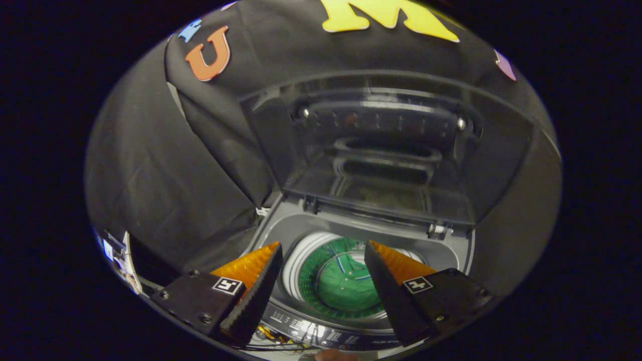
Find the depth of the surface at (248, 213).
1054 millimetres
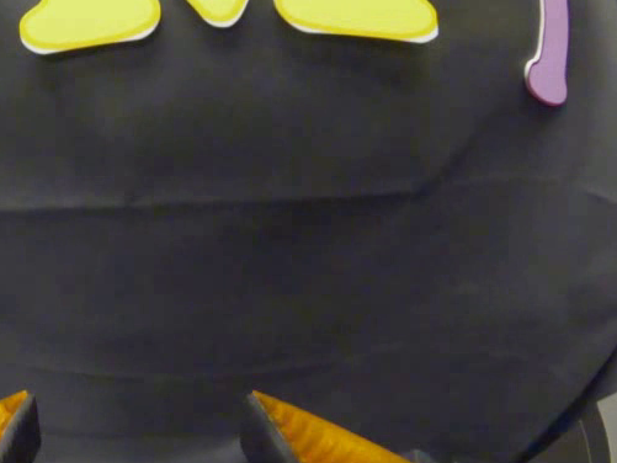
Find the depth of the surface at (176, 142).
334 millimetres
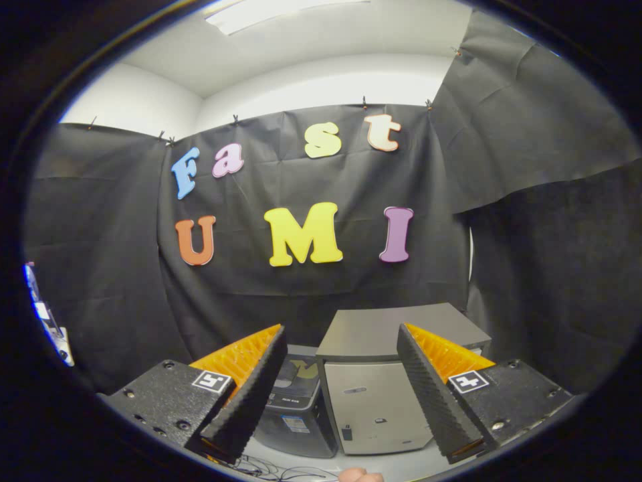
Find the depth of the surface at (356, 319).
587 millimetres
